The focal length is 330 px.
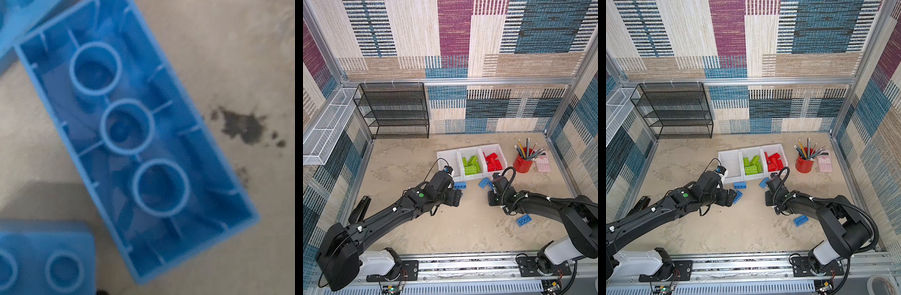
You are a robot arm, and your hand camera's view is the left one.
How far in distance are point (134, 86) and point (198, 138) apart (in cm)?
2.1

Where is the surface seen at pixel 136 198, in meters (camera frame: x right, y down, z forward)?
(-0.003, 0.011, 0.083)

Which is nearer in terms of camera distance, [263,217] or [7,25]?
[7,25]

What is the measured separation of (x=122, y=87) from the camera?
0.093 metres

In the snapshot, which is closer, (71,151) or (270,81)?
(71,151)

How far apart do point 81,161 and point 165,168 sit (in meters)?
0.021

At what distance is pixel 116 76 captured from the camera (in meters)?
0.085

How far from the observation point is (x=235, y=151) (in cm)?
11.3

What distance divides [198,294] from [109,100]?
0.060 m

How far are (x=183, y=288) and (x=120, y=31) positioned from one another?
0.239 ft

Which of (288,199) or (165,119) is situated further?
(288,199)

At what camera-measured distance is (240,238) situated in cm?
11.2

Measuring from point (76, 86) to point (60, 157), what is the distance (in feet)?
0.094

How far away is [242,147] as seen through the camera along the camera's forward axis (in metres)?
0.114

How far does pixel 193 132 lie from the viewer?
3.48 inches

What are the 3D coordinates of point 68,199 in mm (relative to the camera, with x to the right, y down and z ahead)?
(-25, 15, 102)

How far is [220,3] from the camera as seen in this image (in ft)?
0.377

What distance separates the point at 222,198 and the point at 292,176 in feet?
0.110

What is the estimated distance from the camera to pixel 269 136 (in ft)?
0.379

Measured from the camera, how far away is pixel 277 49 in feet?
0.386

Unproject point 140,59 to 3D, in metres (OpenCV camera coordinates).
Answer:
(-0.003, -0.022, 0.092)
